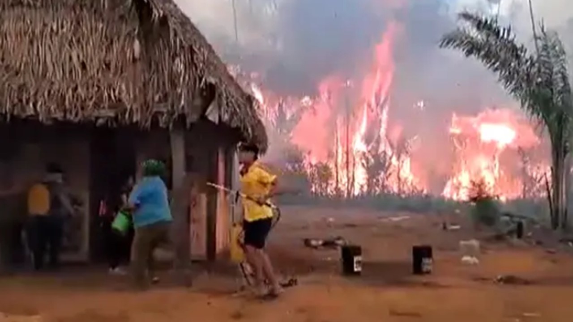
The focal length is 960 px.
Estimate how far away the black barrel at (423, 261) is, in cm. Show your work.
Edges: (422, 244), (422, 273)
Real size ≈ 36.9 cm
Apparent size = 273 - 244 = 29 px
Distance = focal length × real size / apparent size = 960 × 36.9 / 29 = 1221.5 cm
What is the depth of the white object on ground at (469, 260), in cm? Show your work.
Edges: (460, 259), (479, 261)
Real size ≈ 27.8 cm
Apparent size = √((479 - 460)² + (261 - 259)²) = 19 px
Distance = focal length × real size / apparent size = 960 × 27.8 / 19 = 1404.6 cm
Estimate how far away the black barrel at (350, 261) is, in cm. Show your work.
Edges: (351, 244), (351, 274)
Real size ≈ 37.1 cm
Apparent size = 274 - 244 = 30 px
Distance = focal length × real size / apparent size = 960 × 37.1 / 30 = 1187.2 cm
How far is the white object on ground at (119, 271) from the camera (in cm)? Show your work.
Edges: (108, 270), (127, 271)
Real size ≈ 23.8 cm
Apparent size = √((127 - 108)² + (271 - 270)²) = 19 px
Distance = focal length × real size / apparent size = 960 × 23.8 / 19 = 1202.5 cm
